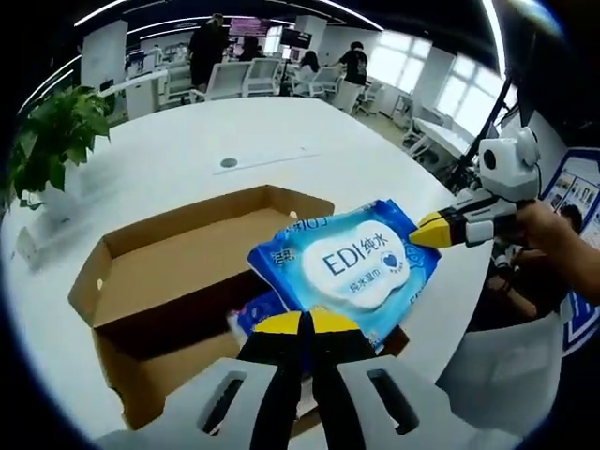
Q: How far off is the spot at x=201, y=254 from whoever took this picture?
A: 207mm
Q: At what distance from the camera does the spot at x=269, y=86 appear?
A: 2234mm
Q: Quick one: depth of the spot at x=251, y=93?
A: 2111mm
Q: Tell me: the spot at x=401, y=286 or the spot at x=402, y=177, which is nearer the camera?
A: the spot at x=401, y=286
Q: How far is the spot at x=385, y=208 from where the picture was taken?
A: 205mm
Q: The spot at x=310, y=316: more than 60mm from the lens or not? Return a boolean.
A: true
